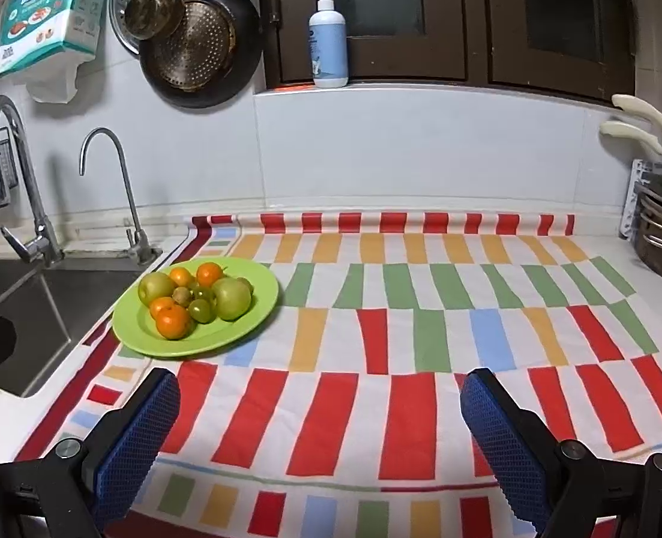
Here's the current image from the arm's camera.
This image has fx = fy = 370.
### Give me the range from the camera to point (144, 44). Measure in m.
0.480 m

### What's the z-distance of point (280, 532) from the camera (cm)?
20.8 cm

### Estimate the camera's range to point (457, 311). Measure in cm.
42.9 cm

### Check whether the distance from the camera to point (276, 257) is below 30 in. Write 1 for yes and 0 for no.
1

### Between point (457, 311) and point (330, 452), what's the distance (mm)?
240 mm

